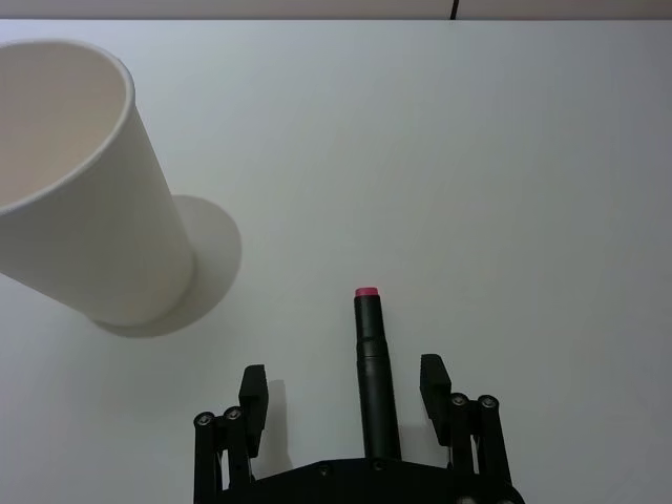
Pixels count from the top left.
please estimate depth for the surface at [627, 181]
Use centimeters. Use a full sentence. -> The distance between the lens and the surface at [627, 181] is 25.7 centimeters.
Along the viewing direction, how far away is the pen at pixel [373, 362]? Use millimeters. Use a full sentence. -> The distance from the camera to the pen at pixel [373, 362] is 190 millimeters.
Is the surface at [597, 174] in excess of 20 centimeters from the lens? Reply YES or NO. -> YES.
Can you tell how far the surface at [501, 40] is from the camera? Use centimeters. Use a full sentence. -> The surface at [501, 40] is at a depth of 31.5 centimeters.
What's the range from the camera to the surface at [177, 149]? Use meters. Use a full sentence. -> Looking through the camera, the surface at [177, 149] is about 0.278 meters away.
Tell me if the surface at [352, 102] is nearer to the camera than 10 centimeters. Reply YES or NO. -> NO.
